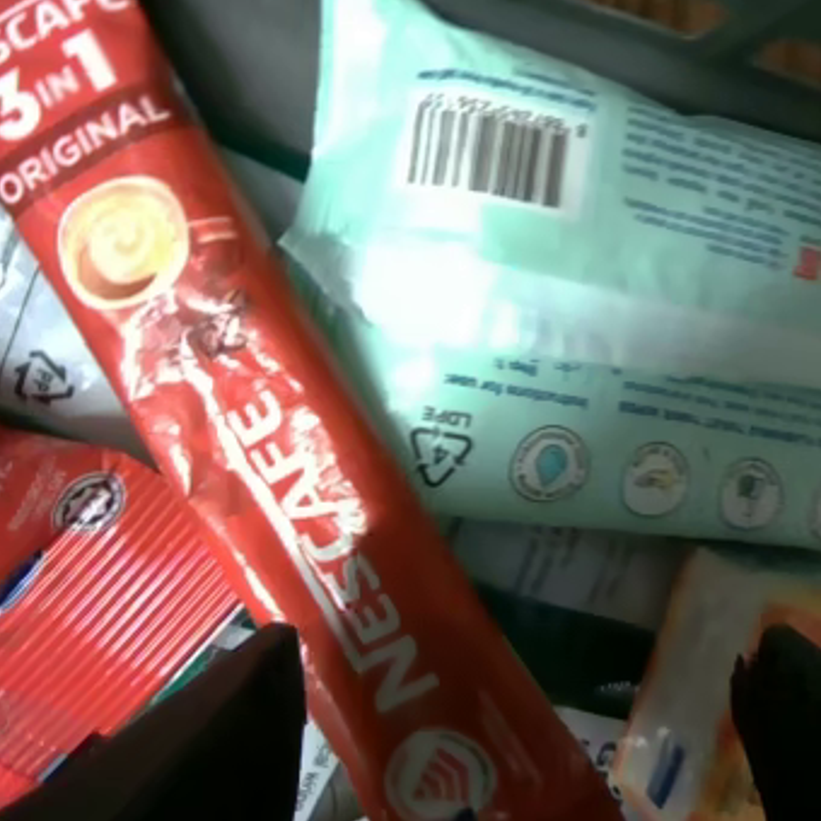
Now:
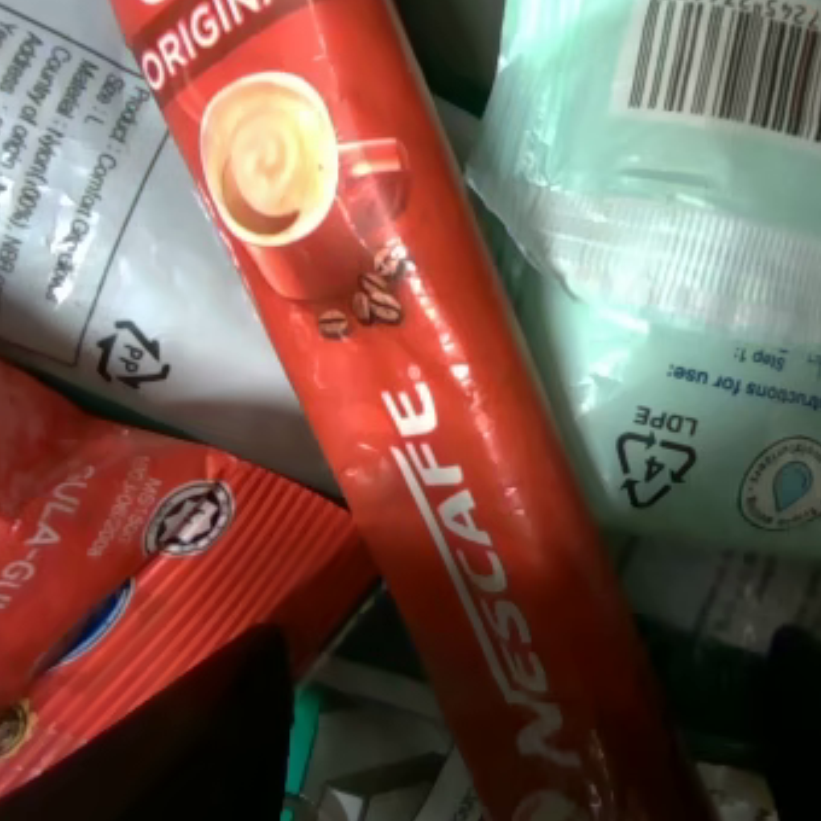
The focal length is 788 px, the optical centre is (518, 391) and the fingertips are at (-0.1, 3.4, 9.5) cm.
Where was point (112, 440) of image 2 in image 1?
[27, 443]
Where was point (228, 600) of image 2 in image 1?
[121, 568]
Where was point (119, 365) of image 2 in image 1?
[33, 386]
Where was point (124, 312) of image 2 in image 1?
[37, 345]
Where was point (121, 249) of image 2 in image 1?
[32, 298]
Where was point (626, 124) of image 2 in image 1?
[405, 195]
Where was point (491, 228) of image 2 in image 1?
[304, 278]
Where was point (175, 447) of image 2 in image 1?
[77, 448]
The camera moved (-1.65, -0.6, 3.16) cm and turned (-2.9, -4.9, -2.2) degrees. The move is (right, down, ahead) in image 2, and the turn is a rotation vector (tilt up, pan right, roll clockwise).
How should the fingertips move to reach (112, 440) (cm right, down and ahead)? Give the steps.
Same point in image 1: (27, 443)
Lens distortion: small
Without the rotation = (27, 443) rotated by (2.9, 4.9, 2.2) degrees = (116, 385)
Disparity in y = 385 − 440 = -55 px
Pixels from centre = 385 − 391 = -6 px
Depth = (focal length × move down − pixels from centre × move ahead) / disparity = (788 × (-0.6) − (-6) × 3.16) / (-55) = (-472.8 − (-18.96)) / (-55) = -453.84 / (-55) = 8.3 cm
Right of the camera = (x − centre x) × depth / focal length = (112 − 518) × 8.3 / 788 = -4.3 cm
Down from the camera = (y − centre y) × depth / focal length = (440 − 391) × 8.3 / 788 = 0.5 cm
From the fingertips = (right, down, depth) − fingertips = (-4.3, 0.5, 8.3) − (-0.1, 3.4, 9.5) = (-4.2, -2.9, -1.2) cm
If I closed now, would that point be between the fingertips? no
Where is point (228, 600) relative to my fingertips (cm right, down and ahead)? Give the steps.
Same point in image 1: (121, 568)
Lens distortion: small
Without the rotation = (121, 568) rotated by (2.9, 4.9, 2.2) degrees = (200, 507)
Disparity in y = 507 − 600 = -93 px
Pixels from centre = 507 − 391 = 116 px
Depth = (focal length × move down − pixels from centre × move ahead) / disparity = (788 × (-0.6) − 116 × 3.16) / (-93) = (-472.8 − 366.56) / (-93) = -839.36 / (-93) = 9.0 cm
Right of the camera = (x − centre x) × depth / focal length = (228 − 518) × 9.0 / 788 = -3.3 cm
Down from the camera = (y − centre y) × depth / focal length = (600 − 391) × 9.0 / 788 = 2.4 cm
From the fingertips = (right, down, depth) − fingertips = (-3.3, 2.4, 9.0) − (-0.1, 3.4, 9.5) = (-3.2, -1.0, -0.5) cm
If I closed now, would that point be between the fingertips? maybe
